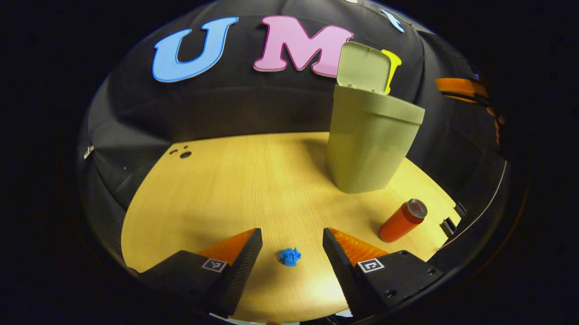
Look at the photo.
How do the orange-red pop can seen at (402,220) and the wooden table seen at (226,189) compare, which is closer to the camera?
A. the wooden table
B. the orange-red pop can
B. the orange-red pop can
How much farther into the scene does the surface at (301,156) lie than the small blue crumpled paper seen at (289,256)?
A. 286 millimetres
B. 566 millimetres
A. 286 millimetres
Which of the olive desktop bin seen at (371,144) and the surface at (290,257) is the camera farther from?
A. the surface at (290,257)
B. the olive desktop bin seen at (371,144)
B. the olive desktop bin seen at (371,144)
